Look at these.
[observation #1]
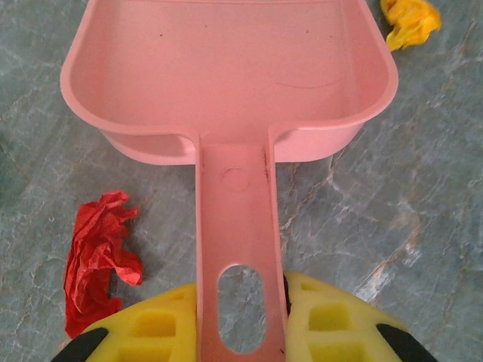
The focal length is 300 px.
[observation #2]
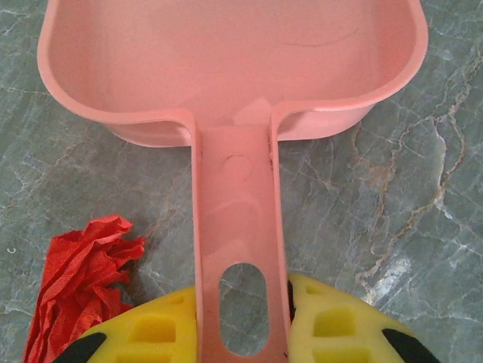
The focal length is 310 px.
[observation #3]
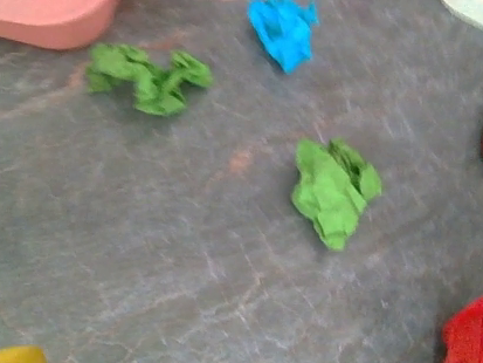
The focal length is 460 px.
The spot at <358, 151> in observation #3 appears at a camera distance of 309 millimetres.
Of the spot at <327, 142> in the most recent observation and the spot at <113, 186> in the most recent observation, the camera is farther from the spot at <327, 142> in the most recent observation.
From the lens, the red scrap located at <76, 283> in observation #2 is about 110 millimetres away.
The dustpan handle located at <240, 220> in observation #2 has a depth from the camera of 88 millimetres.
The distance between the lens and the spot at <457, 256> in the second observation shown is 131 millimetres.
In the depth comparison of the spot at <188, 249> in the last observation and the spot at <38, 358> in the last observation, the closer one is the spot at <38, 358> in the last observation.
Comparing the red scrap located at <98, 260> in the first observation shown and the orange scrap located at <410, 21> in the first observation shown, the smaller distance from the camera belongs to the red scrap.
